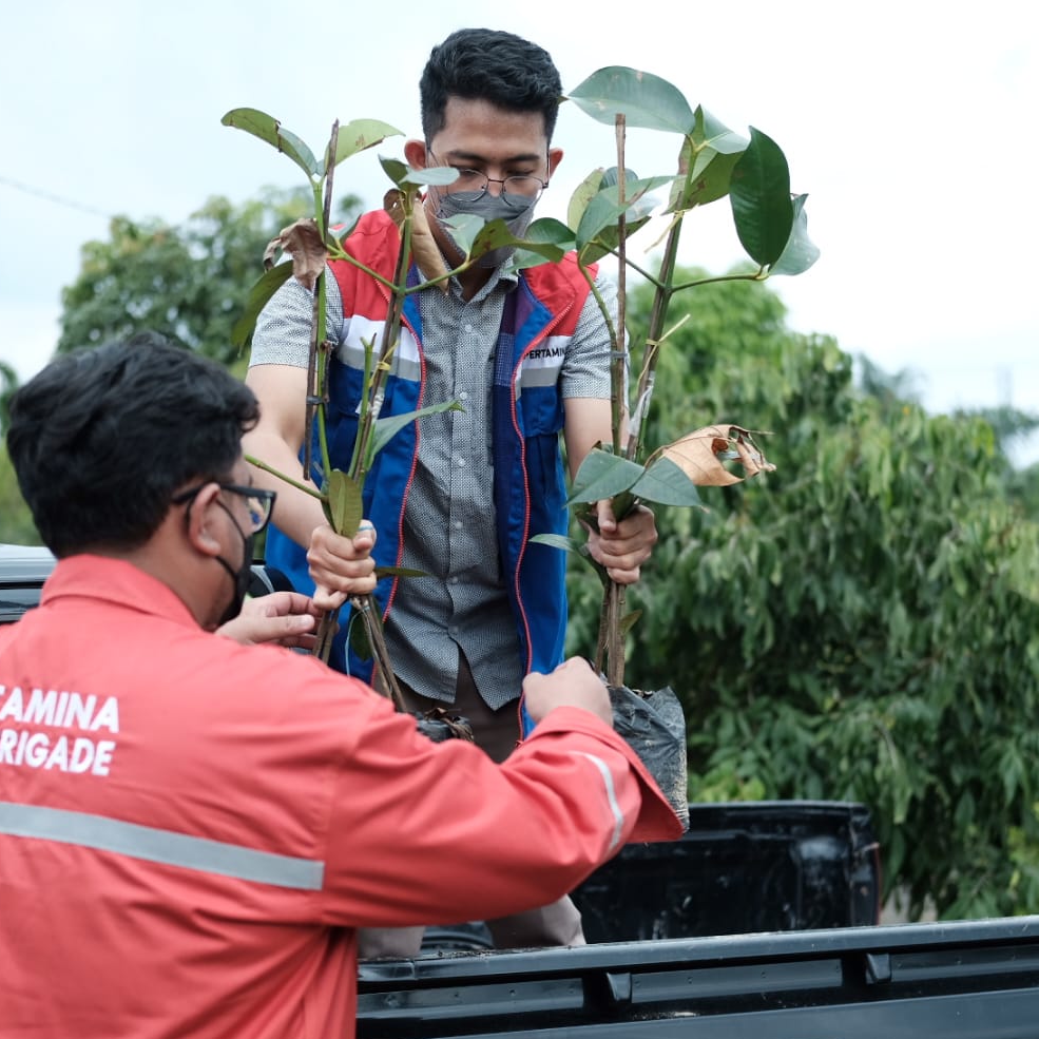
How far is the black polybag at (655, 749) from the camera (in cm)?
200.2
